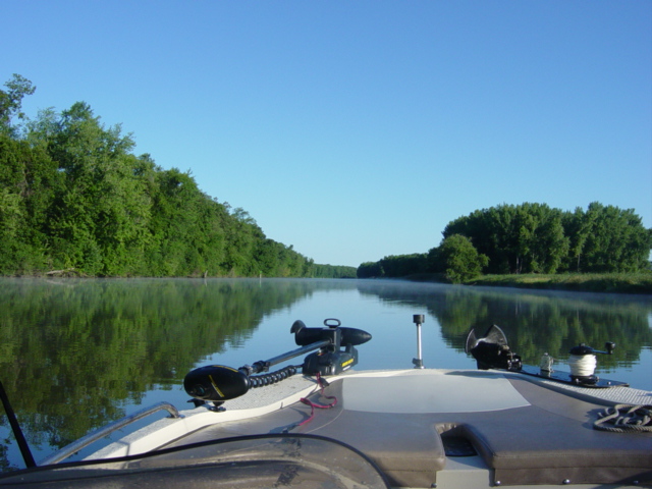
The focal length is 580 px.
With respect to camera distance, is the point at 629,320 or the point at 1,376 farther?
the point at 629,320

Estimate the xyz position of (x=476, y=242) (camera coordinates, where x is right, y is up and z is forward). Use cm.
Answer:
(1668, 17, 6450)

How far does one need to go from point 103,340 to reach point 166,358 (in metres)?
1.97

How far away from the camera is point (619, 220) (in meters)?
59.7

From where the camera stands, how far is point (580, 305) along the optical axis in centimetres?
2036

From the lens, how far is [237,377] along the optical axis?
8.59 feet

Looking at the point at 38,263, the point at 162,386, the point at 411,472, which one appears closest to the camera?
the point at 411,472

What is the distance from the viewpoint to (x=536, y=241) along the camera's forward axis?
57406 millimetres

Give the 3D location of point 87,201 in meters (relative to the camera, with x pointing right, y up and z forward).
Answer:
(-15.56, 2.82, 37.84)

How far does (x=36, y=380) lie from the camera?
579 cm

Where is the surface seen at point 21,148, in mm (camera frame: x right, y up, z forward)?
(-18009, 5701, 34406)

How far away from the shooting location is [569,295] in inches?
1101

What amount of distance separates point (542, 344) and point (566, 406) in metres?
6.91

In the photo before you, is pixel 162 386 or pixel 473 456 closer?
pixel 473 456

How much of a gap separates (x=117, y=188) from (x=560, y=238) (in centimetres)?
4048

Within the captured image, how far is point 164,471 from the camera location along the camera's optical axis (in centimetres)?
123

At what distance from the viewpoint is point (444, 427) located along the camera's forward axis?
2.65 metres

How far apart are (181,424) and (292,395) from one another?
828 mm

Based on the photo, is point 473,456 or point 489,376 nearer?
point 473,456

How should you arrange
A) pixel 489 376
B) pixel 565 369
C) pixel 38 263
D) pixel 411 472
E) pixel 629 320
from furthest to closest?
pixel 38 263 > pixel 629 320 > pixel 565 369 > pixel 489 376 > pixel 411 472

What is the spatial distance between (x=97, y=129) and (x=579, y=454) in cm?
3997

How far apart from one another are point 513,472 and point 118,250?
41998mm

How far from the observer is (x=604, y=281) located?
1275 inches
